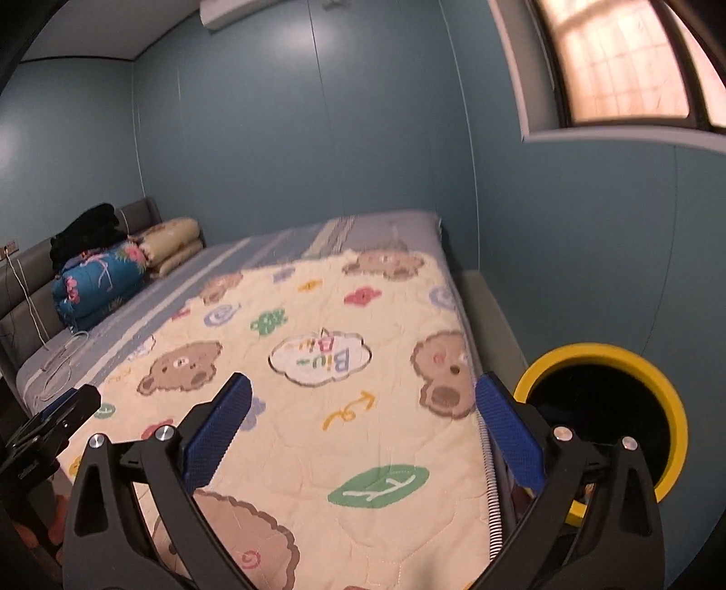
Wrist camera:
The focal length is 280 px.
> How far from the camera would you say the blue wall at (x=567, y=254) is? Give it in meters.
0.618 meters
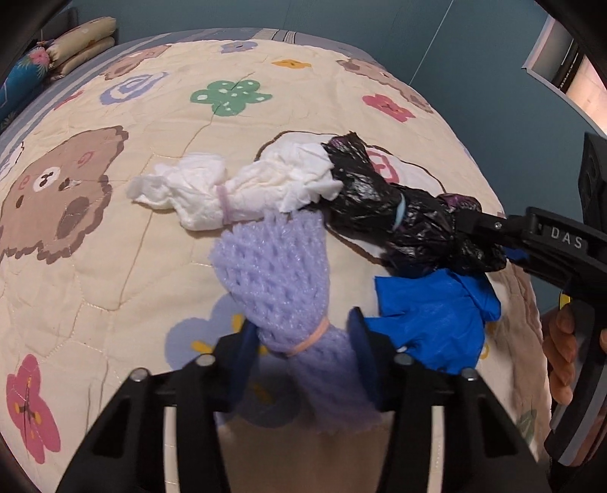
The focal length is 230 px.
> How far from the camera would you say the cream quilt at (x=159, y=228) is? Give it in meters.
0.131 meters
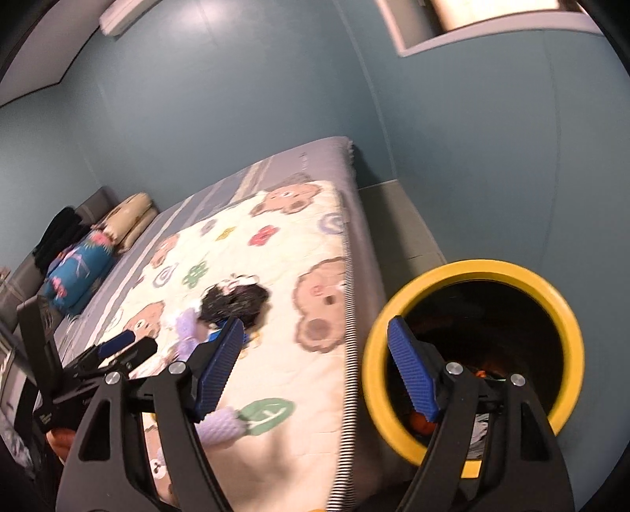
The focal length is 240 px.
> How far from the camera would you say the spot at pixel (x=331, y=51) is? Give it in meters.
1.152 meters
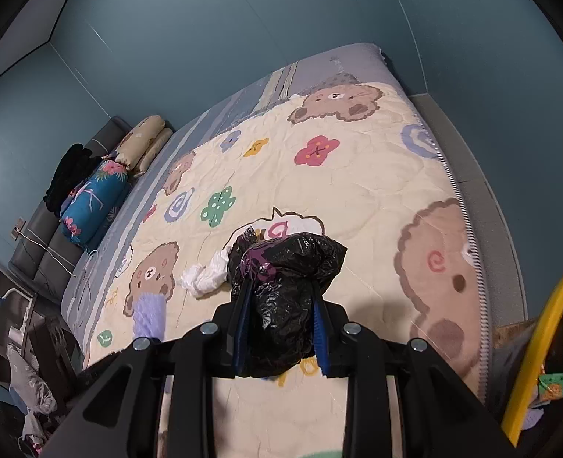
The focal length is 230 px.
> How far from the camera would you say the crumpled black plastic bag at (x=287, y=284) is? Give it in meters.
0.108 meters
